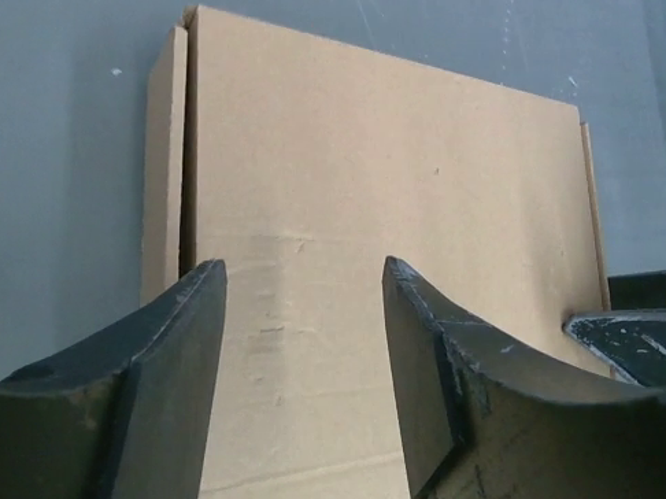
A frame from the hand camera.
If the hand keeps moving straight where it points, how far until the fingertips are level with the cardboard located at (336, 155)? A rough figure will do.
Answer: Moving straight along its axis, the tool tip reaches the level of the cardboard located at (336, 155) after 9 cm.
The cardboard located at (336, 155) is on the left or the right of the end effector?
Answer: The side of the gripper that the cardboard located at (336, 155) is on is the right.
